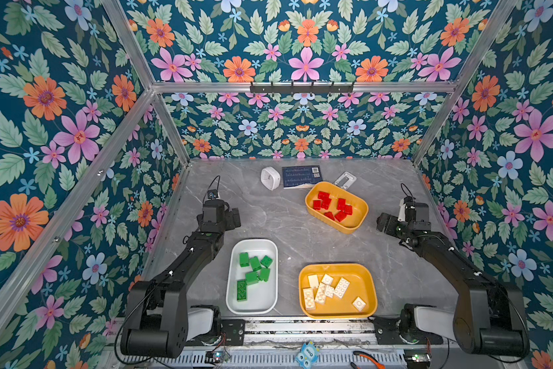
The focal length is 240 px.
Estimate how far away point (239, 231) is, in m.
0.976
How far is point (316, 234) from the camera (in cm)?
96.3
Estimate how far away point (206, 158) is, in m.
1.256
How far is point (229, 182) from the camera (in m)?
1.142
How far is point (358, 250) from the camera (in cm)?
92.0
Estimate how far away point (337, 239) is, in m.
0.955
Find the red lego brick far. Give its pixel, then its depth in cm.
(324, 197), 105.2 cm
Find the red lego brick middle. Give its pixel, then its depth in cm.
(341, 202), 103.5 cm
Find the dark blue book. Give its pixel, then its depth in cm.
(293, 177), 113.9 cm
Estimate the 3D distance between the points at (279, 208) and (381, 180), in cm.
50.0
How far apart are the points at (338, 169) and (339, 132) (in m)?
0.175
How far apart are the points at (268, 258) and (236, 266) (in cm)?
11.7
